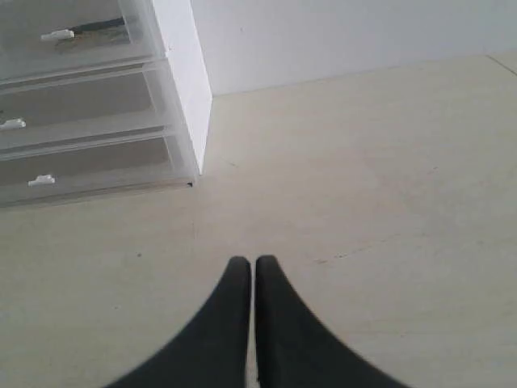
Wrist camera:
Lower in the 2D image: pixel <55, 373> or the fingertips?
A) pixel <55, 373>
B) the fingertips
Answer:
A
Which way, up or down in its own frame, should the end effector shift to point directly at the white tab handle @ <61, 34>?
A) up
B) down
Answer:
A
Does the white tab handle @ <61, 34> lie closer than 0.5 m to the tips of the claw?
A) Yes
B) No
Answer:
A
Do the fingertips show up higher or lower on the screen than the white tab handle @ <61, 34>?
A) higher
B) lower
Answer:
B
